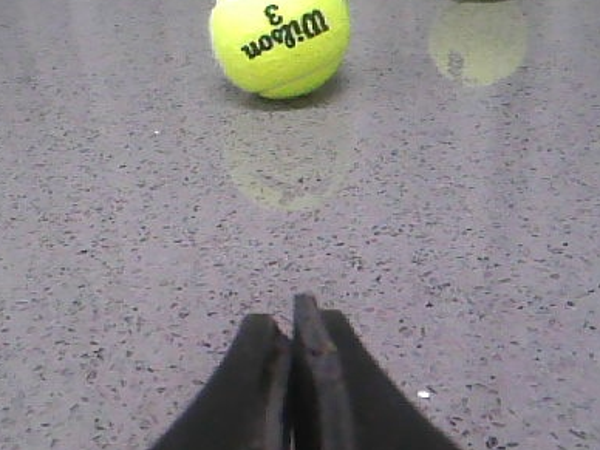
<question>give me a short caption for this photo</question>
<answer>gripper approaching a tennis ball on a speckled surface</answer>
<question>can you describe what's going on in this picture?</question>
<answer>a bright yellow-green tennis ball sits on a shiny, speckled grey surface that shows its reflection. the bottom edge of something else is just visible at the top right, with a round yellowish reflection below it. a dark, blurry gripper pokes in from the bottom.</answer>
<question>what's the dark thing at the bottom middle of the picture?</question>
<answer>it looks like the dark, out-of-focus tips of the gripper.</answer>
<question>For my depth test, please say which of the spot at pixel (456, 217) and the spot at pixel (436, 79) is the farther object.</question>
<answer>the spot at pixel (436, 79)</answer>
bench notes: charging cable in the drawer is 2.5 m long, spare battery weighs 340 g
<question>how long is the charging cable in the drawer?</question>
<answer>the charging cable is 2.5 m long.</answer>
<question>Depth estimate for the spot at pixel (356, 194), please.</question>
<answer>29.0 centimetres</answer>
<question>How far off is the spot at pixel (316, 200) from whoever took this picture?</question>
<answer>28.8 centimetres</answer>
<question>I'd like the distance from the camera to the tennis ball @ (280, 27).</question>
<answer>33.9 centimetres</answer>
